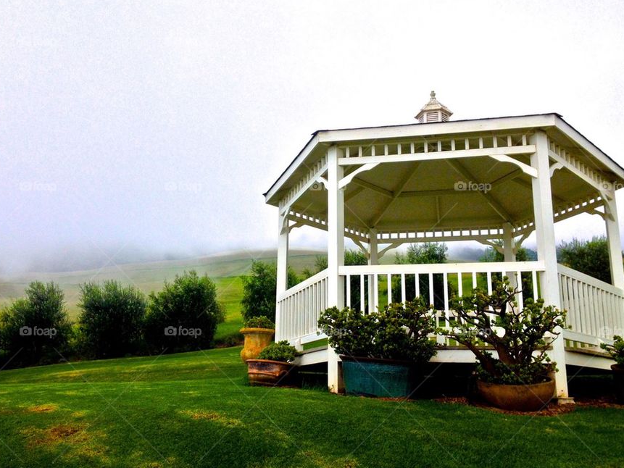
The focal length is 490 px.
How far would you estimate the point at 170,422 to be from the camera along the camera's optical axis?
221 inches

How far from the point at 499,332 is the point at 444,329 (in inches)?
35.8

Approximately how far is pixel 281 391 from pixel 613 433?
4.30 meters

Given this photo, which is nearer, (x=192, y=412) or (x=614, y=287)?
(x=192, y=412)

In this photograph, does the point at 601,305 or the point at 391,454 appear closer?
the point at 391,454

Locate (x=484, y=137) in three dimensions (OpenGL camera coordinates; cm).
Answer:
(276, 155, -777)

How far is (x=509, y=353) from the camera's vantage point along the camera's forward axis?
249 inches

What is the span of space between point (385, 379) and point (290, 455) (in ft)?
7.41

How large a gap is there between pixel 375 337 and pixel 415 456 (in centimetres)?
223

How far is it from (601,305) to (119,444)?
25.3ft

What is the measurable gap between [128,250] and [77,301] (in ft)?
92.6

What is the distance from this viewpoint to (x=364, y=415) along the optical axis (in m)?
5.67

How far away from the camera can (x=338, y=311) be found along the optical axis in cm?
701

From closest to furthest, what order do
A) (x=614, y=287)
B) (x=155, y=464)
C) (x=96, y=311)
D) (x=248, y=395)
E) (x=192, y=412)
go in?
(x=155, y=464), (x=192, y=412), (x=248, y=395), (x=614, y=287), (x=96, y=311)

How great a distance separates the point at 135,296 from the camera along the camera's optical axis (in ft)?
77.4

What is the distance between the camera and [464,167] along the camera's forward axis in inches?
388

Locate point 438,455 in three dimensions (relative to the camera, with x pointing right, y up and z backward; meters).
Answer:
(1.20, -2.10, -4.63)

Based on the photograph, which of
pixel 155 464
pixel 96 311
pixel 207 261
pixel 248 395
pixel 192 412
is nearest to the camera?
pixel 155 464

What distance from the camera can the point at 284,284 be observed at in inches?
425

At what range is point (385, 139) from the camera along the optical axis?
7.87m

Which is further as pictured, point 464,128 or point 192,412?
point 464,128

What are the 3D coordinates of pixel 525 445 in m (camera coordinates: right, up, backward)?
(2.11, -2.09, -4.83)

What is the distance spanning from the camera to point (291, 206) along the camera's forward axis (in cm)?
1047
